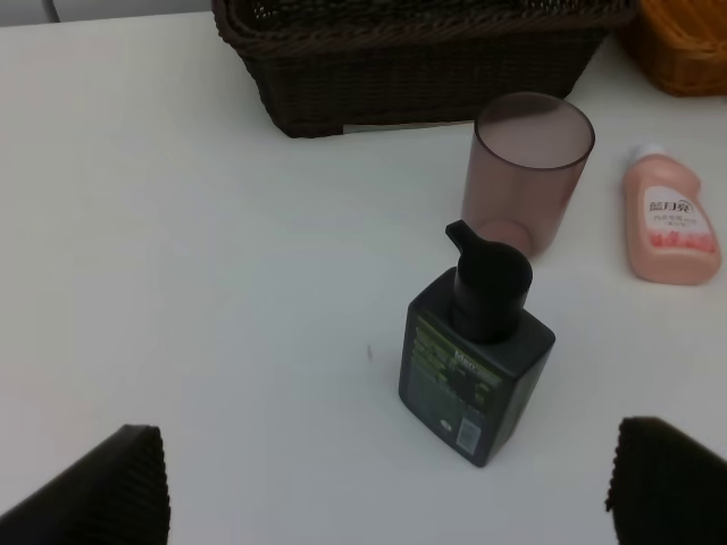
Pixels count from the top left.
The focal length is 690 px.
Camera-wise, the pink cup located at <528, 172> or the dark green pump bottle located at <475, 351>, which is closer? In the depth comparison of the pink cup located at <528, 172> and the dark green pump bottle located at <475, 351>, the closer one is the dark green pump bottle.
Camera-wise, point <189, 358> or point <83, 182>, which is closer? In the depth comparison of point <189, 358> and point <83, 182>, the closer one is point <189, 358>.
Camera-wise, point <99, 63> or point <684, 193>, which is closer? In the depth comparison of point <99, 63> and point <684, 193>, the closer one is point <684, 193>.
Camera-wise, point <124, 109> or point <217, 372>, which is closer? In the depth comparison of point <124, 109> and point <217, 372>, the closer one is point <217, 372>.
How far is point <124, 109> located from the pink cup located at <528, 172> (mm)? The distance of point <124, 109> from the pink cup located at <528, 172> is about 358 millimeters.
